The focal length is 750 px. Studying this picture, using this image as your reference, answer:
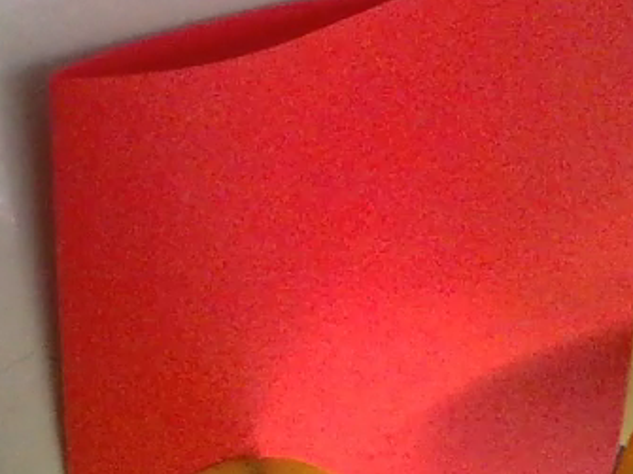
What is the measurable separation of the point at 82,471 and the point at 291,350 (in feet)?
0.085

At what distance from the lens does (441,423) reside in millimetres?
109

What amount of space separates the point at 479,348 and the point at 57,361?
6.4 cm

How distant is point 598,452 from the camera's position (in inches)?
5.23

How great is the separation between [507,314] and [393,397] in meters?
0.021

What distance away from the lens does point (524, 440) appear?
0.398 ft

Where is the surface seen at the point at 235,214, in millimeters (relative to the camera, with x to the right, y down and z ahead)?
(-8, -2, 69)

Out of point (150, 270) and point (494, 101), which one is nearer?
point (150, 270)

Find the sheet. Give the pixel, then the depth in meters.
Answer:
[359, 240], 0.084 meters

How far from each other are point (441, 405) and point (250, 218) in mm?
51

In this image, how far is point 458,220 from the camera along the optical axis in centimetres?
9.4

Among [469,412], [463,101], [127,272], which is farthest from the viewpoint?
[469,412]

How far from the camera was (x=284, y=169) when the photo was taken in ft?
0.235

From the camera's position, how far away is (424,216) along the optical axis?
90 millimetres

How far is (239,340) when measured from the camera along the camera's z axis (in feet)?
0.251

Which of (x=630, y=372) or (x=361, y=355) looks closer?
(x=361, y=355)

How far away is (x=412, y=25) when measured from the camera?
0.256 ft

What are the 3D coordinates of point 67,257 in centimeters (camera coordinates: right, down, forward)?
(-2.0, 0.2, 5.7)
